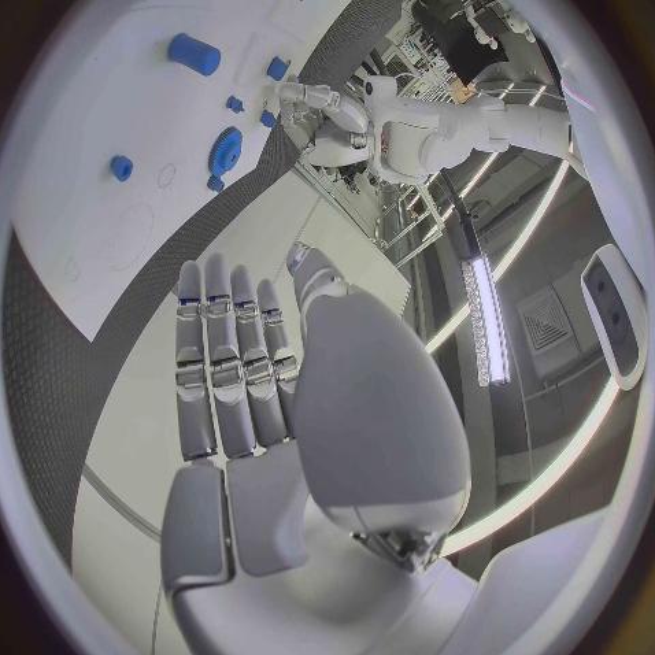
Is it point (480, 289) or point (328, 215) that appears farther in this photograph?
point (328, 215)

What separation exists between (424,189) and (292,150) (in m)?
1.157

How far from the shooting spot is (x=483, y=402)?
1.694m

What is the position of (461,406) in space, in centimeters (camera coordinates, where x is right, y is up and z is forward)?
(173.1, -81.0, 195.4)

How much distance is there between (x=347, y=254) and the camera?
1.223 m

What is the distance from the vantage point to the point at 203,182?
0.647ft

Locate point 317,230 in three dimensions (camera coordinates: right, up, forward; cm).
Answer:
(-6.9, 54.2, 122.7)

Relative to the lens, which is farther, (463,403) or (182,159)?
(463,403)

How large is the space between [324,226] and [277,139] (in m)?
0.907

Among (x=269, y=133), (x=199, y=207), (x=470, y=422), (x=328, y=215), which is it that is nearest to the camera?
(x=199, y=207)

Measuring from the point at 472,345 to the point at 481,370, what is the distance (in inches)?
78.02

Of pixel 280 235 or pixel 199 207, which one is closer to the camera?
pixel 199 207

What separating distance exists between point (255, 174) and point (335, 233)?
2.906 feet

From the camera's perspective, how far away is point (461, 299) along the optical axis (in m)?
2.191

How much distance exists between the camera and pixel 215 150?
0.549 ft

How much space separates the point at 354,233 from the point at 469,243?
78.6 cm

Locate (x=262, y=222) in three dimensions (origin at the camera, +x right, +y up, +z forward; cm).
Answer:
(-44.6, 58.2, 115.1)

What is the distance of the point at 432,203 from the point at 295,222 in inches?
41.38

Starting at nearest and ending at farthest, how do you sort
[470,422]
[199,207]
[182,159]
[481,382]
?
[182,159], [199,207], [481,382], [470,422]

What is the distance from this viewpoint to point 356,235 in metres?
1.210

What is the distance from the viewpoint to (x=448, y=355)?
2.248 meters

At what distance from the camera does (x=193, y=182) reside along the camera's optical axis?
177 millimetres

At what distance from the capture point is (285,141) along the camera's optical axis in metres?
0.392
